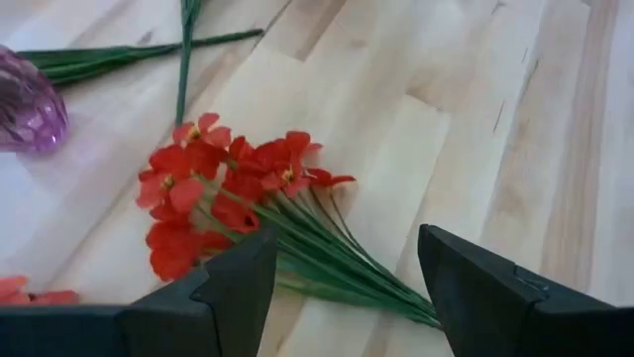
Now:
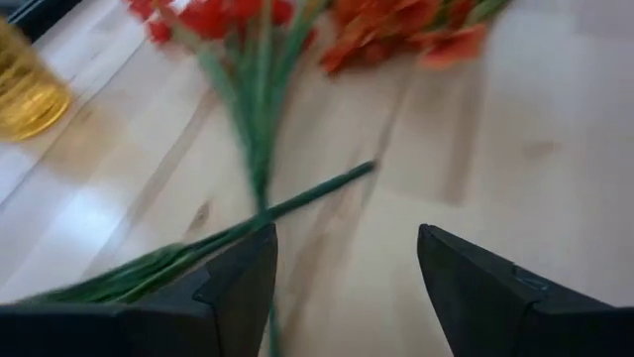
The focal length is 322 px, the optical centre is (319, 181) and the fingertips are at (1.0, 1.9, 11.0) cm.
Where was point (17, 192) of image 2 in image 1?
out of view
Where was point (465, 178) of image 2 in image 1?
[313, 47]
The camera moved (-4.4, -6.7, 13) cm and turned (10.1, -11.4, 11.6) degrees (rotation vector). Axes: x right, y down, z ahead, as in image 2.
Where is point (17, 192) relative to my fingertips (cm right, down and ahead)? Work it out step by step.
Same point in image 1: out of view, so can't triangulate
Depth by eye ≈ 20.7 cm
Right of the camera ≈ -19.7 cm
Down from the camera ≈ 0.8 cm
Offset = (right, down, depth) − fingertips = (-19.7, 0.8, 20.7) − (1.0, 1.9, 11.0) = (-20.7, -1.1, 9.7) cm
Between the fingers? no
